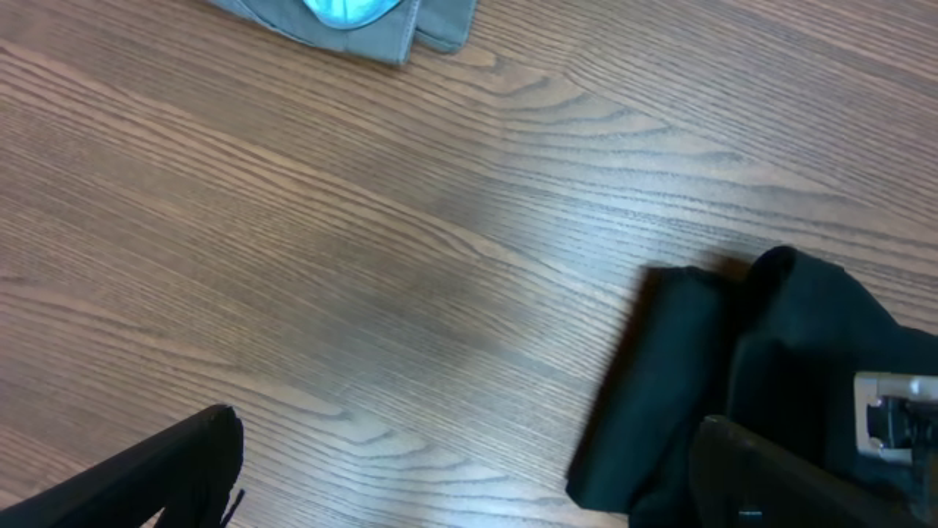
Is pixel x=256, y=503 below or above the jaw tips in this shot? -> In the shot, pixel x=256, y=503 is below the jaw tips.
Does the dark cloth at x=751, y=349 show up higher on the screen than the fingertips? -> Yes.
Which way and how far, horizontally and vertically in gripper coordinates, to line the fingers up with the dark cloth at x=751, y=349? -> It's 0.178 meters to the right and 0.108 meters down in the gripper's frame.
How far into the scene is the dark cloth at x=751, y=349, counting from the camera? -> Around 0.299 meters.
